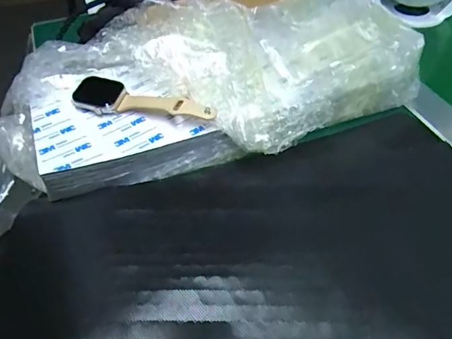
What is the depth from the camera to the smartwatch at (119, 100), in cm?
34.7
